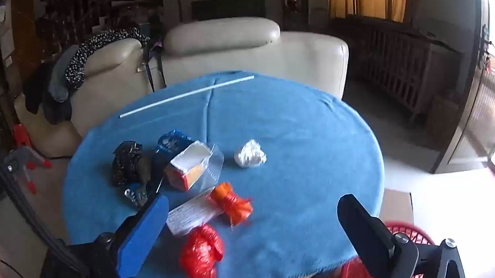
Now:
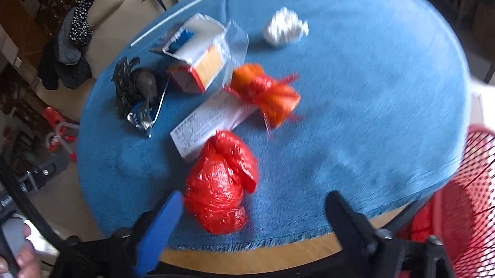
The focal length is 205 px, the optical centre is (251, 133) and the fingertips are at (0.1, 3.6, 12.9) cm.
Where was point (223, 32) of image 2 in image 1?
[210, 156]
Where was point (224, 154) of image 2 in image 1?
[206, 238]
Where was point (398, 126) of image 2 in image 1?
[313, 231]
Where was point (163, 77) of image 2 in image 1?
[158, 170]
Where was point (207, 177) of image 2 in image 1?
[197, 249]
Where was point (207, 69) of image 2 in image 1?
[192, 176]
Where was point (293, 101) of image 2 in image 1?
[248, 212]
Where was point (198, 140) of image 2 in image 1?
[185, 226]
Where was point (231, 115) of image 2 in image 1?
[209, 213]
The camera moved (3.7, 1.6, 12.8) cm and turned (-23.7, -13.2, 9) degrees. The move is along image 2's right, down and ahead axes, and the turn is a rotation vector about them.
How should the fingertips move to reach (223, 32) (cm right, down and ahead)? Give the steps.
Match in image 1: (210, 156)
Lens distortion: too large to triangulate
Depth ≈ 21.6 cm
Right of the camera ≈ -3.2 cm
Down from the camera ≈ -11.8 cm
Offset = (right, down, depth) - fingertips = (-3.2, -11.8, 21.6) - (0.1, 3.6, 12.9) = (-3.3, -15.4, 8.7) cm
Would the fingertips close on that exact spot? no
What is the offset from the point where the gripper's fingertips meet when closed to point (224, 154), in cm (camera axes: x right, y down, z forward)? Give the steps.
Match in image 1: (206, 238)
Lens distortion: too large to triangulate
Depth ≈ 15.9 cm
Right of the camera = (x - centre x) * depth / focal length = (224 - 251) * 15.9 / 205 = -2.1 cm
Down from the camera = (y - centre y) * depth / focal length = (154 - 133) * 15.9 / 205 = 1.6 cm
Offset = (right, down, depth) - fingertips = (-2.1, 1.6, 15.9) - (0.1, 3.6, 12.9) = (-2.2, -2.0, 3.0) cm
Would the fingertips close on that exact spot? no
